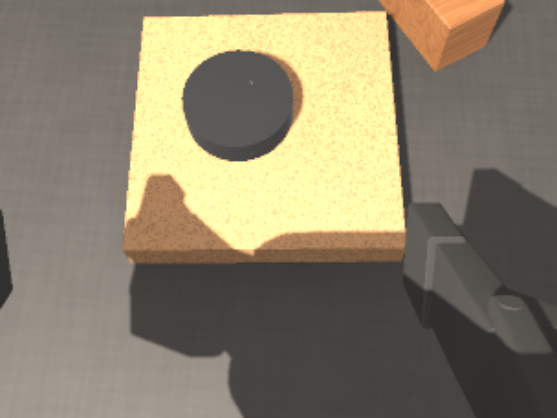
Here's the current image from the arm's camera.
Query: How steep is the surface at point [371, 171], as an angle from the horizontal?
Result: ~0 degrees
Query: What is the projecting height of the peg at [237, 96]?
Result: ~14 millimetres
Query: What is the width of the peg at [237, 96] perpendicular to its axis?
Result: ~46 millimetres
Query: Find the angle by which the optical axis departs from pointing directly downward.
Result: ~21 degrees
